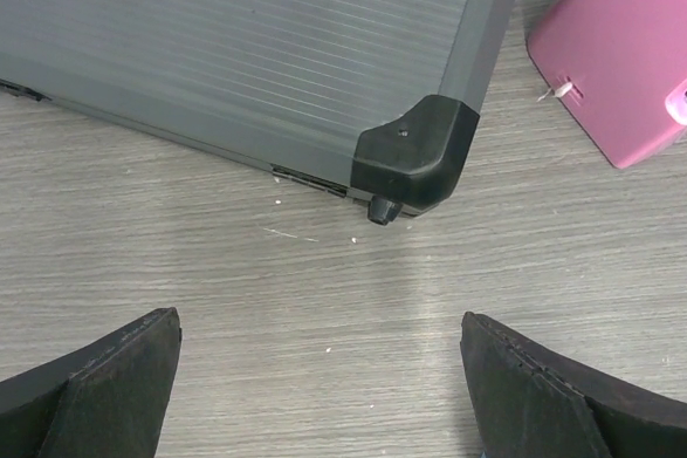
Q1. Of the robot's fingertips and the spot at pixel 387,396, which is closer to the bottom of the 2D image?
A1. the spot at pixel 387,396

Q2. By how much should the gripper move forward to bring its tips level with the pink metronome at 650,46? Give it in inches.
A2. 6

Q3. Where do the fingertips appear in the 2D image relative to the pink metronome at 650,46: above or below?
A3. below

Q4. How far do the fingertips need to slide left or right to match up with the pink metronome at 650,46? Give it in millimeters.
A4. 158 to the right

